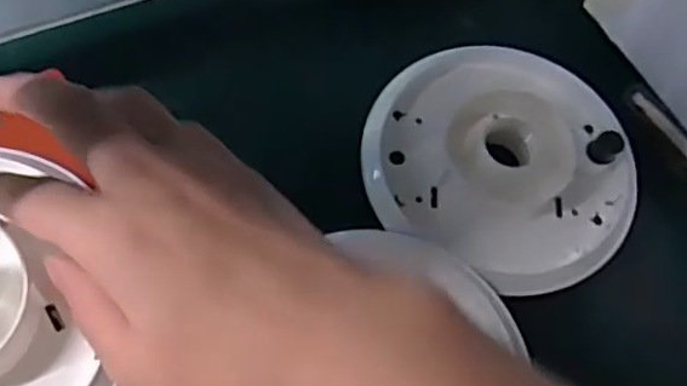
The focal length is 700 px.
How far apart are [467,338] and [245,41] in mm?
230

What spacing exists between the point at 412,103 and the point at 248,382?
20.8 centimetres

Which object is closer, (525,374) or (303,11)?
(525,374)

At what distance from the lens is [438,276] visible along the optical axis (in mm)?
307

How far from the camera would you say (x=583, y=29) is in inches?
16.04

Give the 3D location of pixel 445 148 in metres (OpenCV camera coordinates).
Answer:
(0.047, -0.022, 0.352)

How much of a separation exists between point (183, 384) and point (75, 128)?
0.080 metres

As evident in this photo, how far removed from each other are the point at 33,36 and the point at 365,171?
18.7 cm

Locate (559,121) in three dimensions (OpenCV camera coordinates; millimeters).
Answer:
(97, -33, 345)

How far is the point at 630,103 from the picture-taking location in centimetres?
40.1

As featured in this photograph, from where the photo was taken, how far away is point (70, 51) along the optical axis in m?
0.352

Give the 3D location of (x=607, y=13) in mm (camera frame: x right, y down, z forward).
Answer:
(132, -92, 385)

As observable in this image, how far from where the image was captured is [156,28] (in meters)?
0.369

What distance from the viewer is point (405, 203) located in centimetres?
34.2

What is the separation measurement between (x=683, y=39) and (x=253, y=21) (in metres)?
0.208

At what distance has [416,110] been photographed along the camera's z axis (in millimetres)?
357

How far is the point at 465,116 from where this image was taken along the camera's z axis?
0.356 metres

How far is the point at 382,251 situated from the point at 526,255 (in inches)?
2.79

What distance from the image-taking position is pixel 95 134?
0.197 meters
